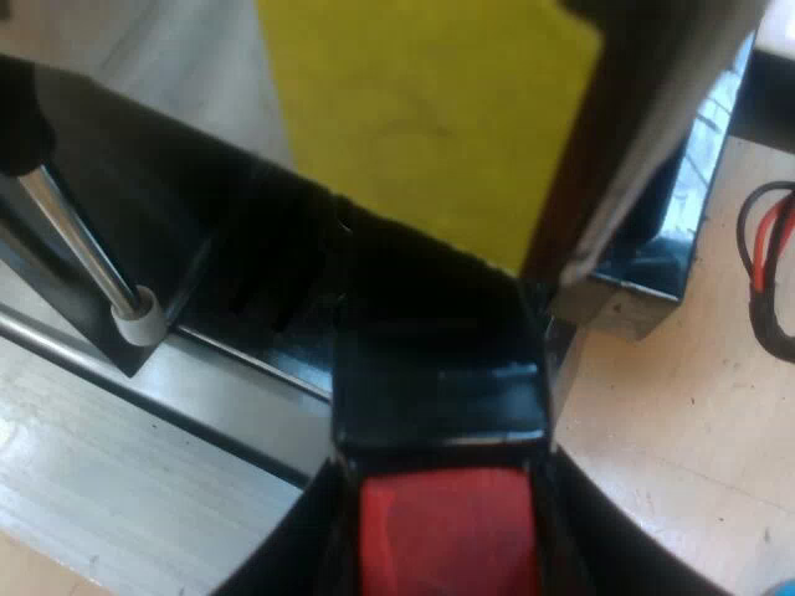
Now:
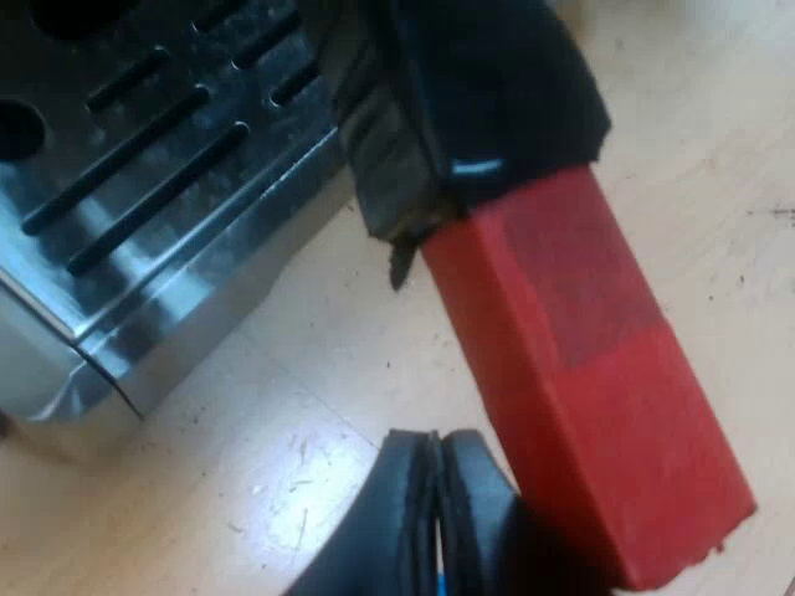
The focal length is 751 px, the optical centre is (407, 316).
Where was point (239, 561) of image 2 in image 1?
out of view
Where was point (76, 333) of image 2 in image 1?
hidden
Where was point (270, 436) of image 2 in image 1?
[630, 495]
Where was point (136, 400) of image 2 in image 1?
hidden
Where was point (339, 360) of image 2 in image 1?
[662, 411]
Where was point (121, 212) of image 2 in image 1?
hidden
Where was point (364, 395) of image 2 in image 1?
[696, 435]
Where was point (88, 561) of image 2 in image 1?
out of view
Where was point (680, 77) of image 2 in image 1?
out of view
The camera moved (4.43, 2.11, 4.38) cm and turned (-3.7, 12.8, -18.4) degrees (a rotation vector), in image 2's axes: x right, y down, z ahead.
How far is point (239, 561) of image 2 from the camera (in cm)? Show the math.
Match in image 1: out of view, so can't triangulate
Depth ≈ 24.8 cm
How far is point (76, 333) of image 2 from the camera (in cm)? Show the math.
Match in image 1: hidden, so can't triangulate
Depth ≈ 19.5 cm
